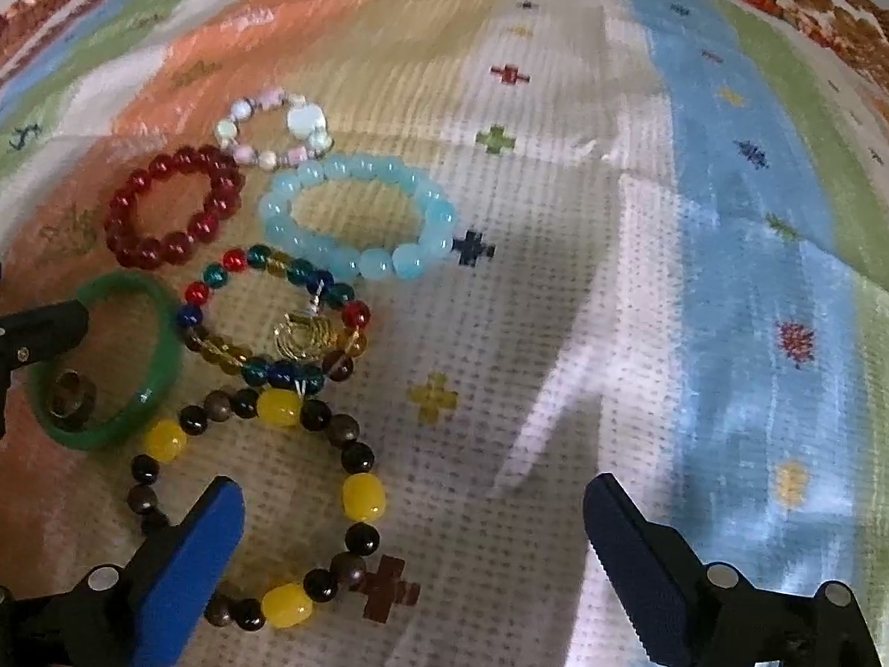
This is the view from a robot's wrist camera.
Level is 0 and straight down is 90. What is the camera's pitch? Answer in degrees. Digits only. 64
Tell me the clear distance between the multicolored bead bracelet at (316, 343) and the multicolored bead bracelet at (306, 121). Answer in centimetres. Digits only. 4
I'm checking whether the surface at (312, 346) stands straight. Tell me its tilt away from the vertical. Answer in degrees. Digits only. 86
